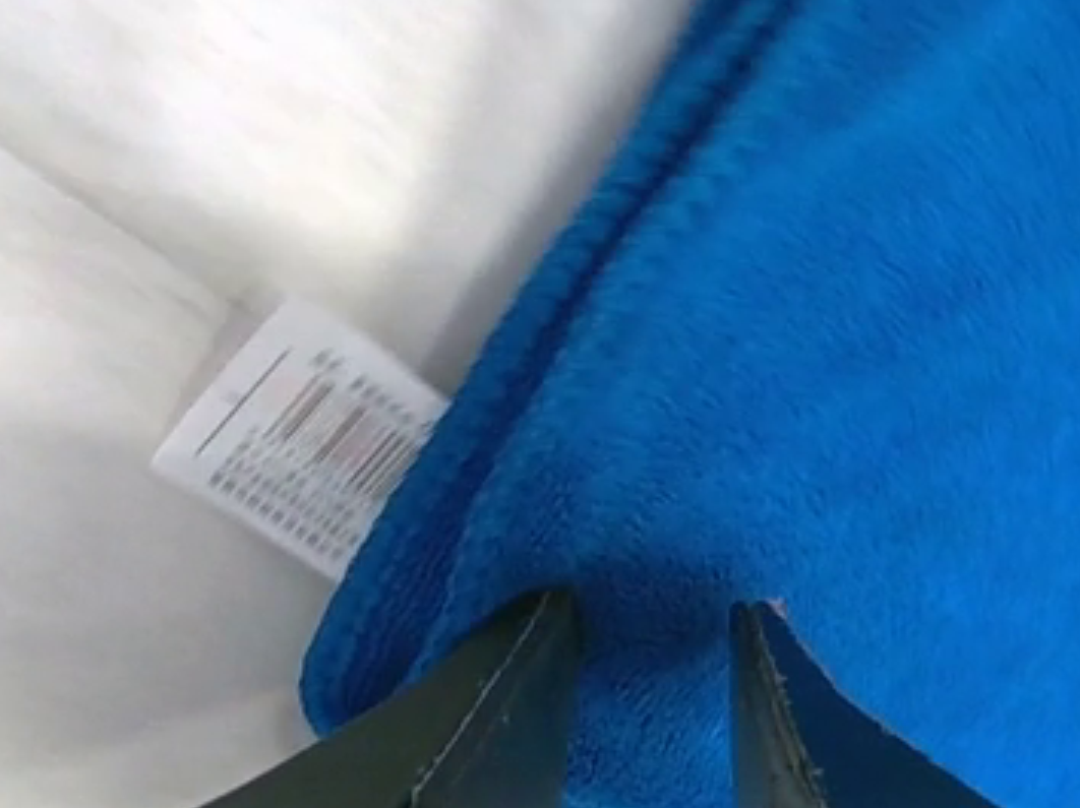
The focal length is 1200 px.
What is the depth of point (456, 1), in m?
0.12
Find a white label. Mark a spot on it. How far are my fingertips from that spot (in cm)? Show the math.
Where the fingertips would meet: pixel (642, 621), depth ≈ 14.9 cm
White label: pixel (300, 434), depth ≈ 12.9 cm
Ahead = object depth − fingertip depth = 12.9 − 14.9 = -2.0 cm
Right of the fingertips ≈ -3.6 cm
Down from the fingertips ≈ -2.2 cm
Total distance = √(ahead² + right² + down²) = √((-2.0)² + (-3.6)² + (-2.2)²) = 4.7 cm
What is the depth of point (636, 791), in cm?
16.5
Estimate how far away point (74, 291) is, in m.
0.11
